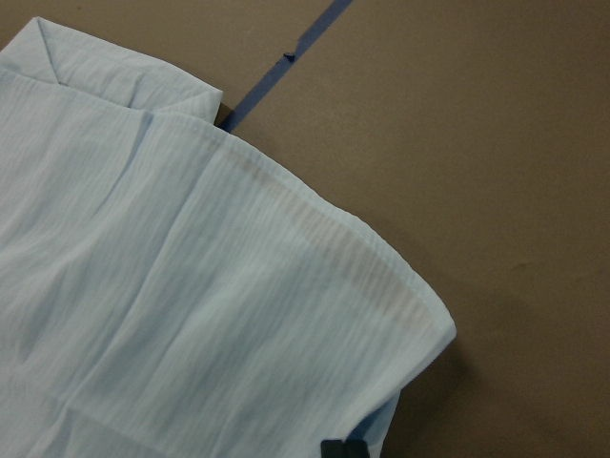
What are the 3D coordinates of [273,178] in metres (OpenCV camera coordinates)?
(-0.017, -0.025, 0.222)

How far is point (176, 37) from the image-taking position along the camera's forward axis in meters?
0.291

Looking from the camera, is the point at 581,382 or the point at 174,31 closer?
the point at 581,382

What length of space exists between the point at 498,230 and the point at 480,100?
65 mm

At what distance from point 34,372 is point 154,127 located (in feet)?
0.478

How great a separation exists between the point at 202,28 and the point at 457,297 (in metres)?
0.229

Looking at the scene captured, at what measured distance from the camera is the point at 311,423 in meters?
0.178

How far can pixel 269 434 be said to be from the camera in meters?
0.183

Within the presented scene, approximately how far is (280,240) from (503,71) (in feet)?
0.438

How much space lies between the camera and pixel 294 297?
0.198 meters

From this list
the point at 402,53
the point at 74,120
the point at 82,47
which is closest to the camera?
the point at 402,53

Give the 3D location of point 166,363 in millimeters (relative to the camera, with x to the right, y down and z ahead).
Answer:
(-65, 63, 205)

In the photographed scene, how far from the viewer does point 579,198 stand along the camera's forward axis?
181 millimetres

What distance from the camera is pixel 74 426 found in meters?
0.208

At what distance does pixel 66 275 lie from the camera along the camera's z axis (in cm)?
23.6

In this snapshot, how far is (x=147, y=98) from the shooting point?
274 millimetres

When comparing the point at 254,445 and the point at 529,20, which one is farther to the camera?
the point at 529,20

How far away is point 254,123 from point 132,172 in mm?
75

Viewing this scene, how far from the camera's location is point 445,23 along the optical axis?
22.9 centimetres

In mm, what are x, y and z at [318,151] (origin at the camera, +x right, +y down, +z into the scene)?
(6, -39, 227)

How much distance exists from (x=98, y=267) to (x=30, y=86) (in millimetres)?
175

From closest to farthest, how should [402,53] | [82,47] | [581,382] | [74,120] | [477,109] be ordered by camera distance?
1. [581,382]
2. [477,109]
3. [402,53]
4. [74,120]
5. [82,47]

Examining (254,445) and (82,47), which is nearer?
(254,445)
